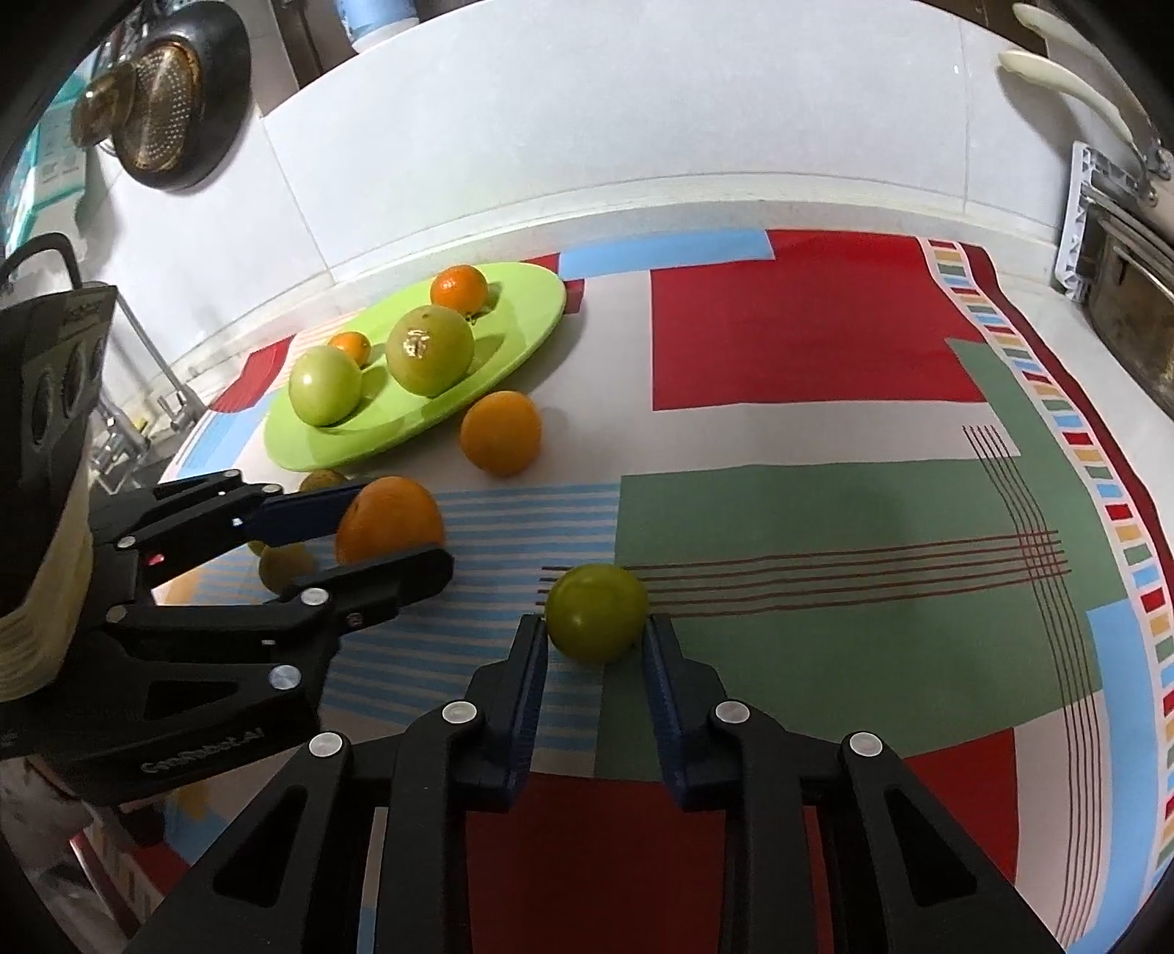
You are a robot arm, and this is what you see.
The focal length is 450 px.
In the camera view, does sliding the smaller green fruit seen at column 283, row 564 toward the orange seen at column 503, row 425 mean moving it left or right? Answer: Right.
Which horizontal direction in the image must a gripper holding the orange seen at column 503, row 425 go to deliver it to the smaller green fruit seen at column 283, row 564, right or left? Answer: Left.
